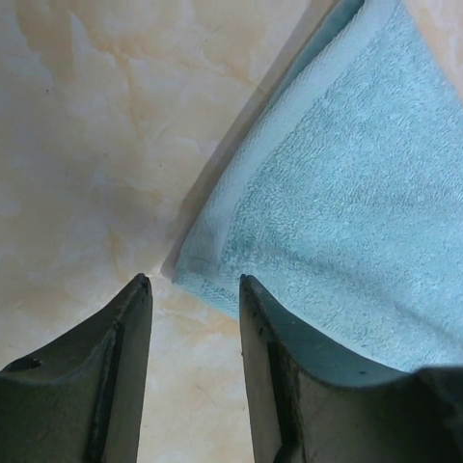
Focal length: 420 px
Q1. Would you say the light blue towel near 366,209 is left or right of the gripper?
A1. right

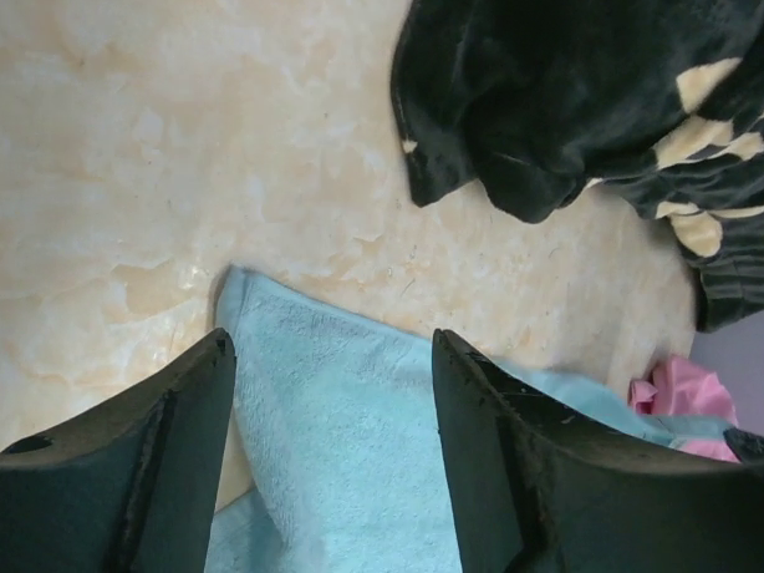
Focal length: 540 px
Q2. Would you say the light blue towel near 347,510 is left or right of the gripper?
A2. right

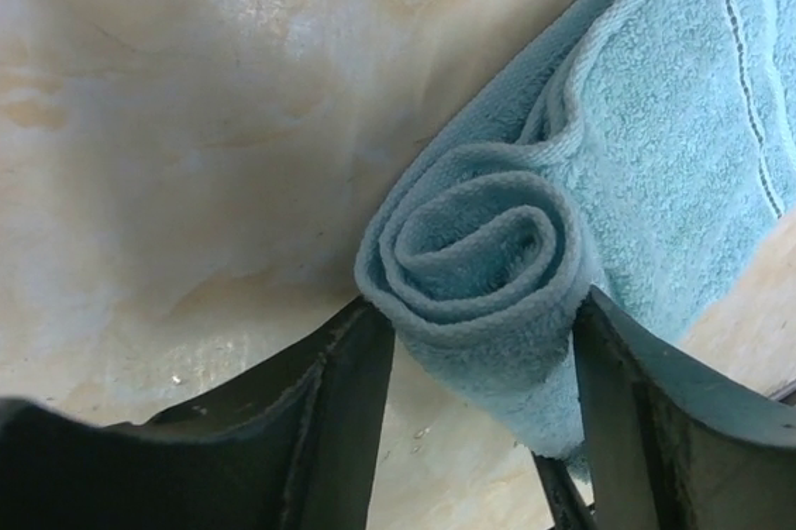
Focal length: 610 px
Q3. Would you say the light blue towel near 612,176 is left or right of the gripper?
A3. right

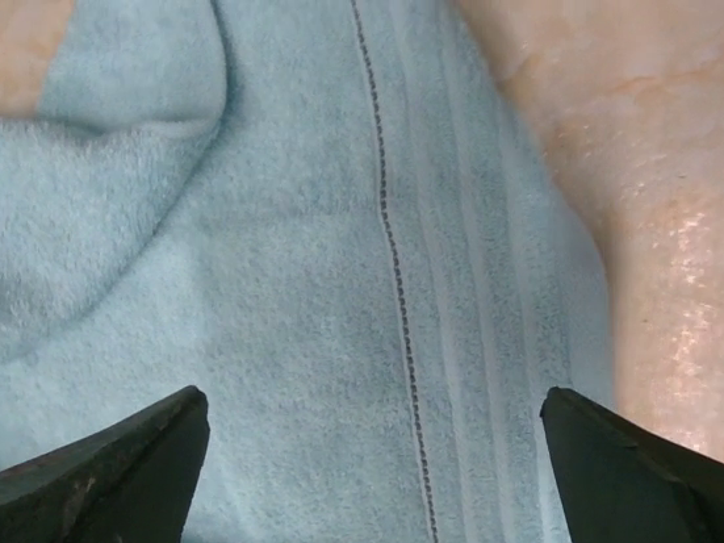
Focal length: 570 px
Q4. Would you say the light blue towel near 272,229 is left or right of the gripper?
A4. left

